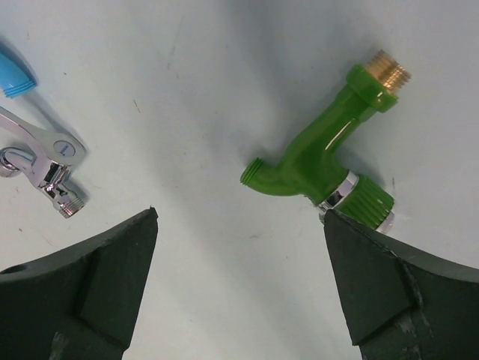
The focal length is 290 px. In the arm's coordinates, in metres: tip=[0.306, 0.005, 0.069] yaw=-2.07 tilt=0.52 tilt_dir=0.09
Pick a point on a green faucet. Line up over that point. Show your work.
Green faucet: at (308, 170)
Spot straight below the gripper: (261, 180)
Offset right in the image ≈ 0.030 m
Offset up in the image ≈ 0.013 m
Image right, in the arm's axes = (cos(yaw), sin(yaw)) = (cos(-2.07), sin(-2.07)) = (-0.479, -0.878)
Image up, in the arm's axes = (-sin(yaw), cos(yaw)) = (0.878, -0.479)
Move = offset right · image right + offset up · image up = 0.030 · (-0.479, -0.878) + 0.013 · (0.878, -0.479) = (-0.003, -0.033) m
Goal = tip + move = (0.306, 0.005) + (-0.003, -0.033) = (0.303, -0.028) m
Distance to move = √((-0.003)² + (-0.033)²) = 0.033 m
Lined up before the move (within 0.02 m)? 0.033 ≥ 0.02, so no
